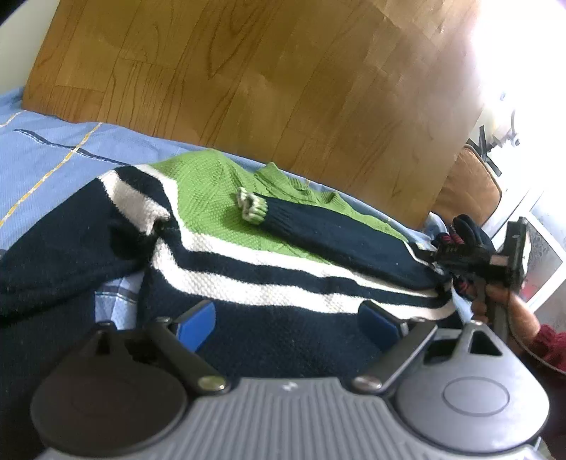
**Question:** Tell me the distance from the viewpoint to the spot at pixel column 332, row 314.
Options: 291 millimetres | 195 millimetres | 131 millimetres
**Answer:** 195 millimetres

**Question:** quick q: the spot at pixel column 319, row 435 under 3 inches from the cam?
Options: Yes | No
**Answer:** Yes

